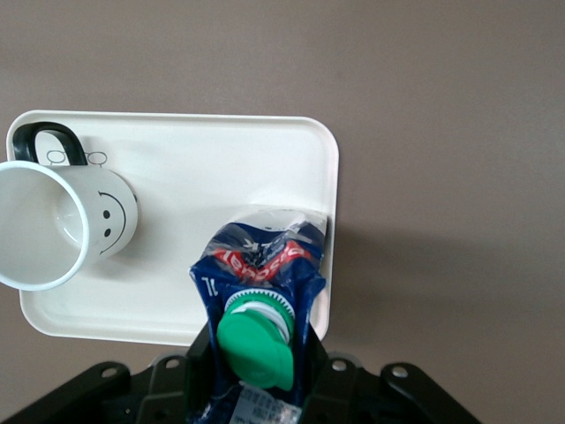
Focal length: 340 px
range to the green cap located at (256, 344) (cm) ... 12.5
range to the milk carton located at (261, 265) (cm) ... 15.6
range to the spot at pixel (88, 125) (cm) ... 31.9
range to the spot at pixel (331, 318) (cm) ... 33.5
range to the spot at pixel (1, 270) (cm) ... 25.1
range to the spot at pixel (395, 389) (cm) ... 10.1
